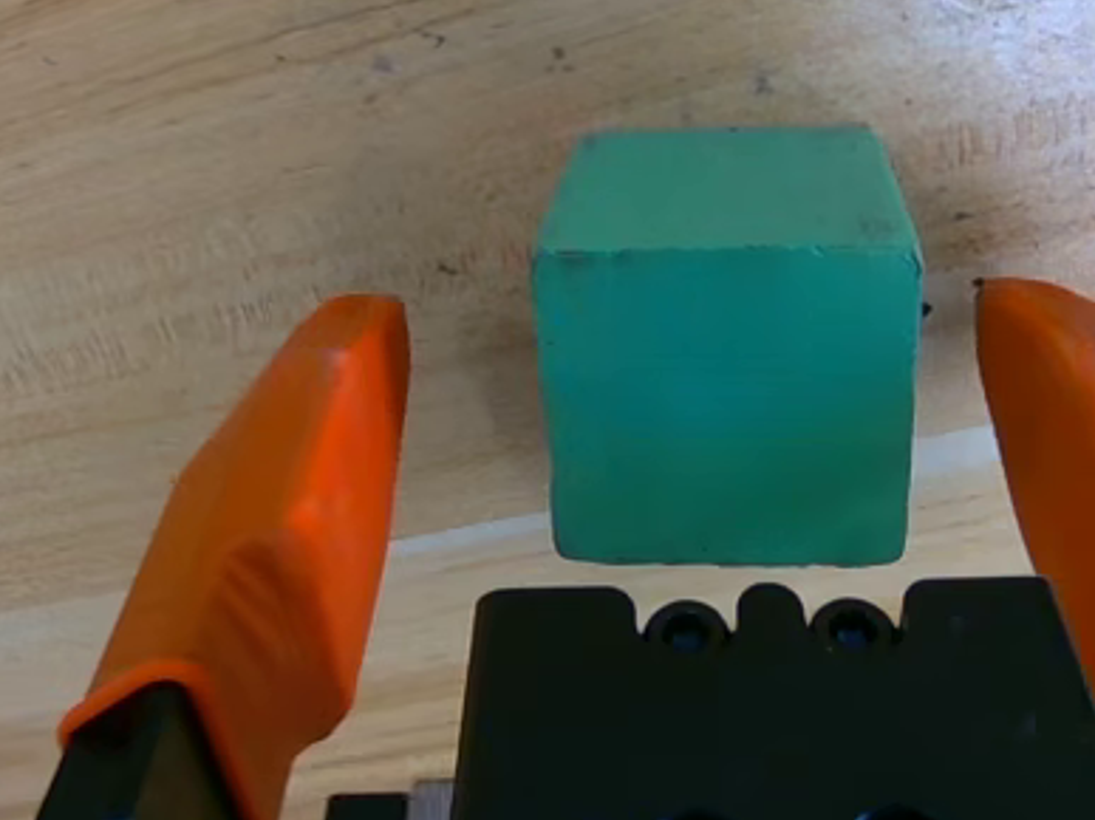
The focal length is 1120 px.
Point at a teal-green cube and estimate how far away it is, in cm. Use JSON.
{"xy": [725, 272], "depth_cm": 11.4}
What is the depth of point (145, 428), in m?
0.178
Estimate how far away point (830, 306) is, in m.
0.114
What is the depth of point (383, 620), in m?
0.190
